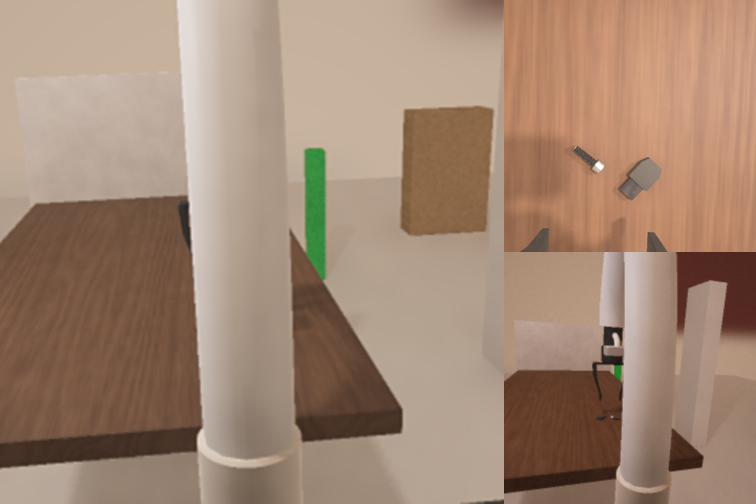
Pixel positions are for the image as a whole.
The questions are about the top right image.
Is the USB stick beyond where the jaws end up after a 2 cm advance along their pointing direction? -> Yep
To point the jaws dead-on at the USB stick, how much should they move horizontally and vertically in the gripper frame? In cm, please. -> Right: 3.0 cm and up: 2.9 cm
By how much, and which way, is the bolt off to the side of the gripper? In cm, please. -> Left: 0.6 cm
After going 8.2 cm forward, am I still short of the bolt? -> Nope
